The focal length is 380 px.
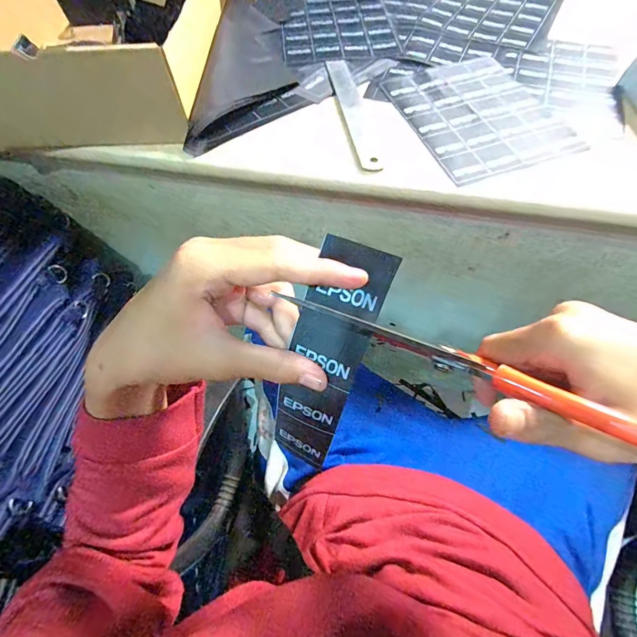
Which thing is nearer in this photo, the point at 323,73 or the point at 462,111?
the point at 462,111

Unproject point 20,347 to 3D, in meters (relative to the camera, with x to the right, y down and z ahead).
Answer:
(-0.361, 0.035, 0.455)

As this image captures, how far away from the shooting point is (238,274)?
6.89 inches

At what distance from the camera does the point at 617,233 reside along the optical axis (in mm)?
411

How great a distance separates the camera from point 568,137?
1.365ft

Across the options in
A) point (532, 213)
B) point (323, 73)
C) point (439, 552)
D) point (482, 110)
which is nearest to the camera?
point (439, 552)

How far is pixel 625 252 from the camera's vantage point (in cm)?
43.3

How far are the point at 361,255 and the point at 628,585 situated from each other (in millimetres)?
603

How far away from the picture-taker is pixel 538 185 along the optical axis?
0.393m

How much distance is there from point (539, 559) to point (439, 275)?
357mm

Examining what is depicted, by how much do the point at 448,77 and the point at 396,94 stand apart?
0.075m

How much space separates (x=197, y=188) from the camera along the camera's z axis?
1.634ft

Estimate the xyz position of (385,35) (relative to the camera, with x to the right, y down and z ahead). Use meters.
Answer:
(0.097, -0.408, 0.542)

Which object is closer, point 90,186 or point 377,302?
point 377,302

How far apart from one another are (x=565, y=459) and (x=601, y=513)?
64 millimetres

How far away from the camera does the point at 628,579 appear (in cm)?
47.9

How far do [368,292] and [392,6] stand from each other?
616 millimetres

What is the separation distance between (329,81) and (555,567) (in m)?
0.602

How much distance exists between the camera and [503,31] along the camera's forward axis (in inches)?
21.17

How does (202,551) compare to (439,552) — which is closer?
(439,552)

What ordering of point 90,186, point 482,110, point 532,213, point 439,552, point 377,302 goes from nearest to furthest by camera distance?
point 377,302
point 439,552
point 532,213
point 482,110
point 90,186

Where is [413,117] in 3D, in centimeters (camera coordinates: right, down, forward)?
(11.4, -24.0, 44.9)

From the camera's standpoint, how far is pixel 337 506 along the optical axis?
1.316ft
